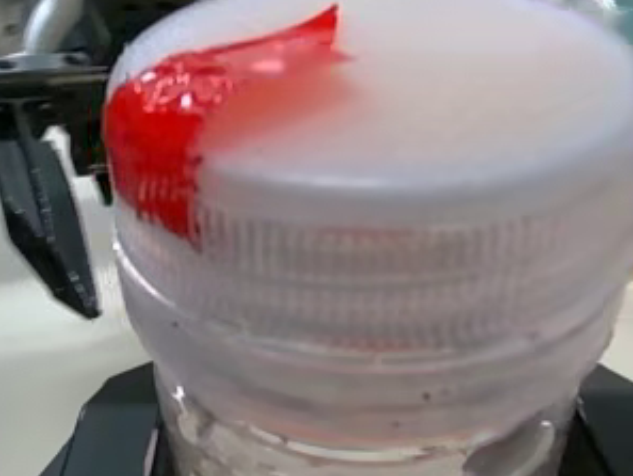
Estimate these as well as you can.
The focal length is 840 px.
Does the camera see the surface at x=580, y=368 from a shorter distance than the surface at x=137, y=20? True or false? Answer: true
am i right that the surface at x=367, y=11 is further from camera than the surface at x=5, y=180
True or false? Answer: false
Give the depth of the surface at x=318, y=370 relative to the camera. Answer in a sentence. Answer: The camera sees the surface at x=318, y=370 at a depth of 0.056 m.
Using depth, how far is the surface at x=333, y=472 from the surface at x=580, y=368? Answer in a sentence. Answer: Measured point to point, the surface at x=333, y=472 and the surface at x=580, y=368 are 0.020 m apart.
How long would a straight line from the surface at x=209, y=391 to the surface at x=137, y=20 be? Answer in a sentence. Answer: In the real scene, the surface at x=209, y=391 and the surface at x=137, y=20 are separated by 0.210 m, point to point.
